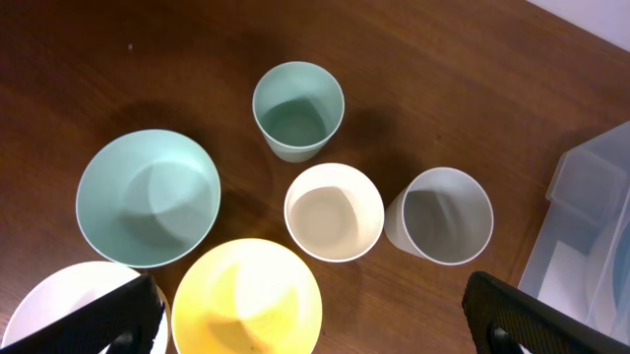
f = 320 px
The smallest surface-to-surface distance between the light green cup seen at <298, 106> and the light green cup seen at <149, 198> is 2 inches.
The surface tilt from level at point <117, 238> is 69°.
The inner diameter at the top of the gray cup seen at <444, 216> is 3 inches.
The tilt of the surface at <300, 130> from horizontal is 3°.
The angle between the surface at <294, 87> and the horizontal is 85°.
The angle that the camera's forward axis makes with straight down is 15°.
